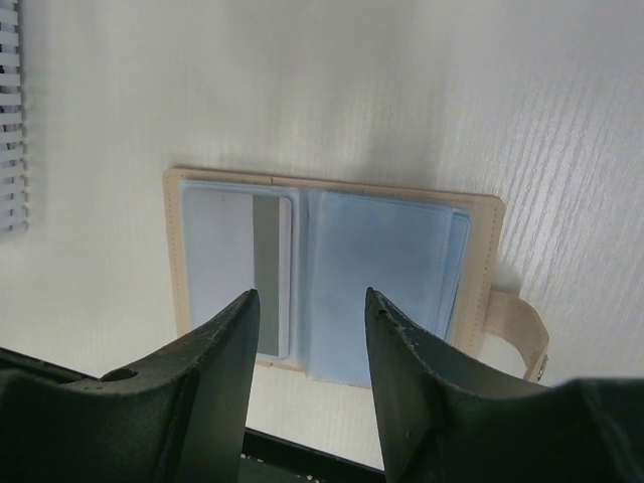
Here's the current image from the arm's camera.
Query: How far apart, point to point, are the spot at pixel [74, 288] and the spot at pixel [147, 109]? Give it in inches. A rough figure will do. Reply in plain English.
Result: It's about 5 inches.
Query: Is it the case that the spot at pixel [147, 109] lies farther from the camera than the spot at pixel [337, 98]?
Result: yes
Query: Find the distance between the spot at pixel [138, 190] and the camera. Give it in inches. A rough figure will do. Reply in plain English.
Result: 8 inches from the camera.
Query: Please estimate how far the spot at pixel [540, 262] lies from the spot at pixel [66, 21]. Give it in inches. A rough figure will do. Reply in plain English.
Result: The distance is about 10 inches.
